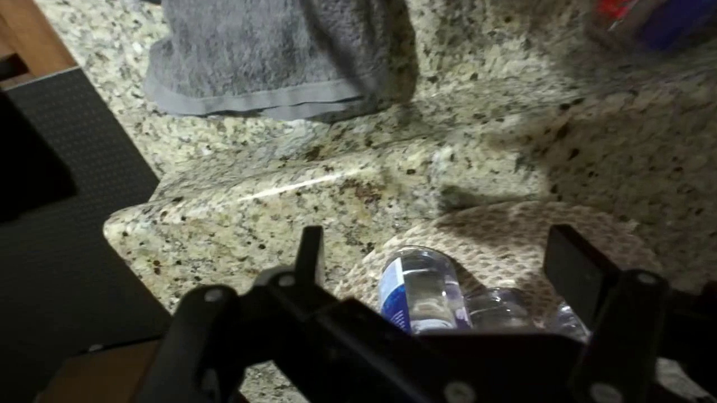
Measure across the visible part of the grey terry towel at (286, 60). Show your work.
Real span: about 20.5 cm
Edge pixels: (149, 60), (387, 60)
Span in pixels = 387 - 149 = 238 px
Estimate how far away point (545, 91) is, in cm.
35.7
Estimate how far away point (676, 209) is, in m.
0.36
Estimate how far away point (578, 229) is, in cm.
36.4
